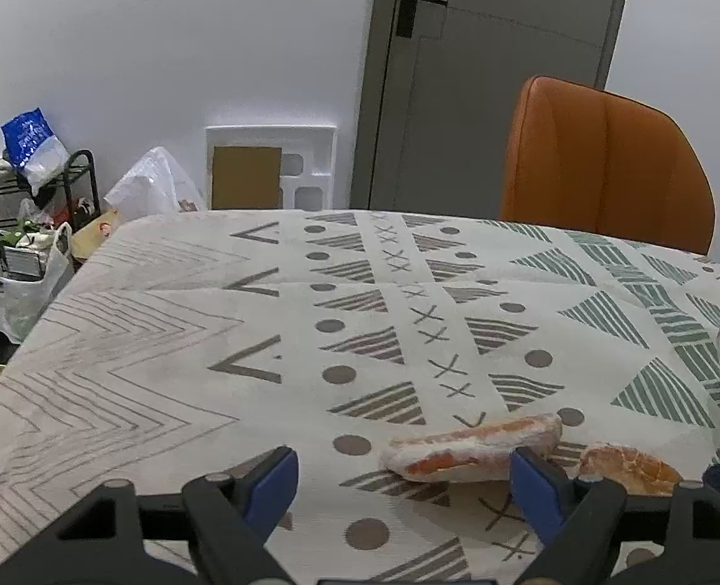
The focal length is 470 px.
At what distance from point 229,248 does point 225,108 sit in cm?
131.5

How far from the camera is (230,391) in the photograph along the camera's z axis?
0.234 metres

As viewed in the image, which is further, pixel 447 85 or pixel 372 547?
pixel 447 85

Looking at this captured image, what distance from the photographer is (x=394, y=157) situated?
160.7cm

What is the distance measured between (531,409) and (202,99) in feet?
5.125

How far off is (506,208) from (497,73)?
42.95 inches

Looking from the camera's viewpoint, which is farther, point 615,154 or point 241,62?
point 241,62

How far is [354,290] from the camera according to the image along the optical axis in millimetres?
326

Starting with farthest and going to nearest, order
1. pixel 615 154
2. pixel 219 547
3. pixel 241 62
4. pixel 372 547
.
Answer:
1. pixel 241 62
2. pixel 615 154
3. pixel 372 547
4. pixel 219 547

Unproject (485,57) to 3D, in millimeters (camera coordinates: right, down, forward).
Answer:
(409, -829, 1421)

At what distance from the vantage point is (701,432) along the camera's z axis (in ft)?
0.734

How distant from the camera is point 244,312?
295mm

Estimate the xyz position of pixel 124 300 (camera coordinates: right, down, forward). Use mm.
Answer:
(-168, 2, 301)

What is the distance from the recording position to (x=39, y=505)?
160mm

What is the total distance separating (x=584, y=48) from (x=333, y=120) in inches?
37.53

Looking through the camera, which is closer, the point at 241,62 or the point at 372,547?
the point at 372,547

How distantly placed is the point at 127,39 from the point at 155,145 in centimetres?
42.1

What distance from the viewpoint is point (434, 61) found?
1.426 metres

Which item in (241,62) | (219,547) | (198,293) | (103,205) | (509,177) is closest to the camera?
(219,547)

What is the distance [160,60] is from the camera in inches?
53.35

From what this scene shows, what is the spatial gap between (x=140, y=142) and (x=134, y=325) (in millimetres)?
1500

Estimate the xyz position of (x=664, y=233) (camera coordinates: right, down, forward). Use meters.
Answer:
(0.556, -0.126, 0.719)

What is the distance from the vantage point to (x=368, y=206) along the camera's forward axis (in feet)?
5.573
